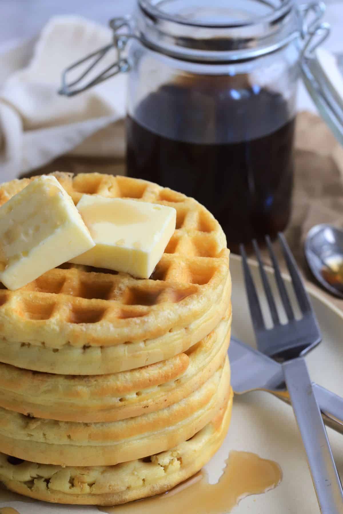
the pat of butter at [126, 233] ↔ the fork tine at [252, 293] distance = 112 millimetres
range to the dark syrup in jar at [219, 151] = 488 millimetres
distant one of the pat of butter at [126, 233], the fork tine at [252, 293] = the fork tine
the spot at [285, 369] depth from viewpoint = 422 millimetres
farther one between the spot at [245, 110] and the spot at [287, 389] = the spot at [245, 110]
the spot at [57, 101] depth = 590 millimetres
